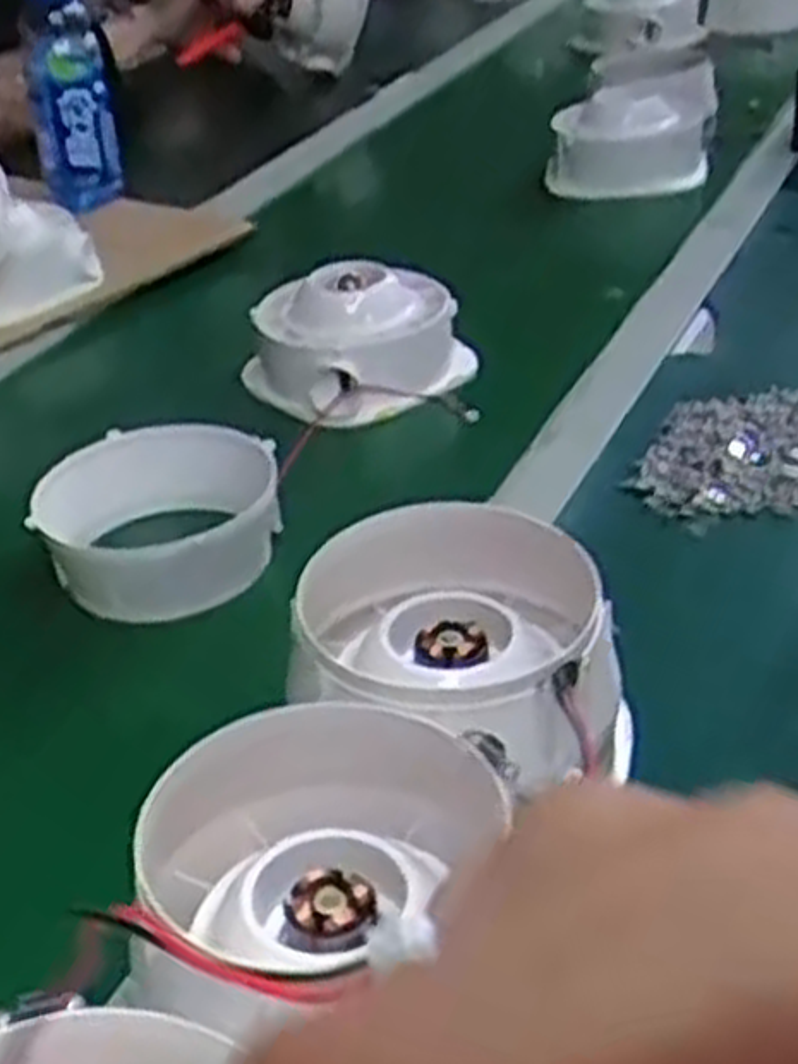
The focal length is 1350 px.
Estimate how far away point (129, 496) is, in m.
0.70
